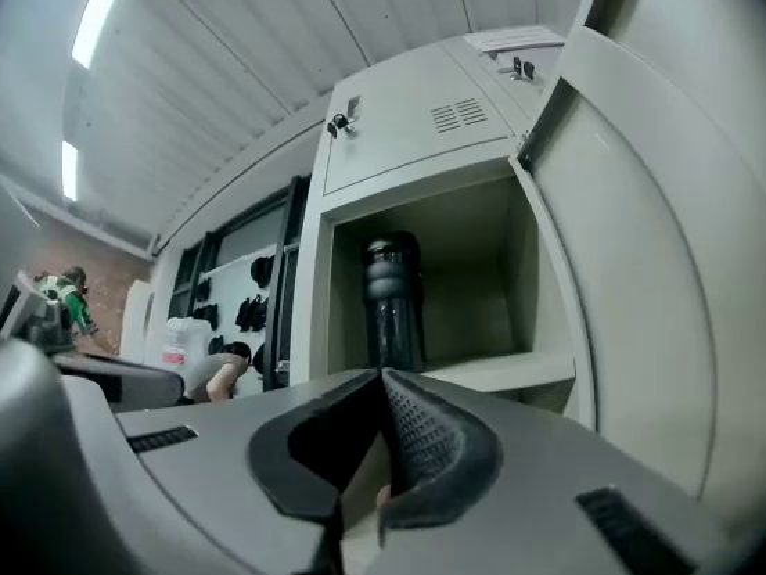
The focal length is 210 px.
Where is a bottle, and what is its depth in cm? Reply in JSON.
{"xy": [391, 304], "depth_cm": 28.2}
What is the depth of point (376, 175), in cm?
27.2
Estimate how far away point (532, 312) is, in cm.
29.7
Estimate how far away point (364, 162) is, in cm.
29.1
